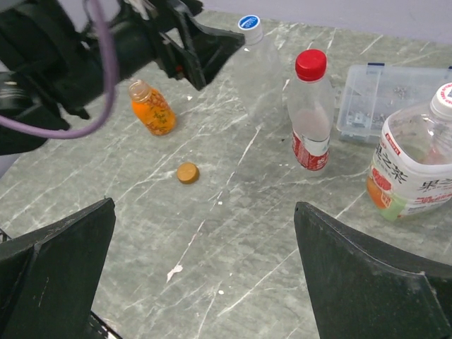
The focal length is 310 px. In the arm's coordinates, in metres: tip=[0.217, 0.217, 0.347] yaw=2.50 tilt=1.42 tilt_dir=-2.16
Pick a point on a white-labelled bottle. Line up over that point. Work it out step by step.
White-labelled bottle: at (311, 100)
Where the gripper would land: (283, 300)
Gap right in the picture ≈ 0.074 m
Gap up in the picture ≈ 0.186 m
Picture right, in the arm's axes = (cos(yaw), sin(yaw)) = (cos(2.50), sin(2.50)) = (-0.801, 0.598)
Picture up, in the arm's axes = (-sin(yaw), cos(yaw)) = (-0.598, -0.801)
Move = gap right × picture right + gap up × picture up = 0.074 × (-0.801, 0.598) + 0.186 × (-0.598, -0.801) = (-0.171, -0.105) m
Target = tip + move = (0.217, 0.217) + (-0.171, -0.105) = (0.046, 0.112) m
Length of the move = √((-0.171)² + (-0.105)²) = 0.201 m
Lined up before moving (within 0.02 m)? 0.201 ≥ 0.02, so no
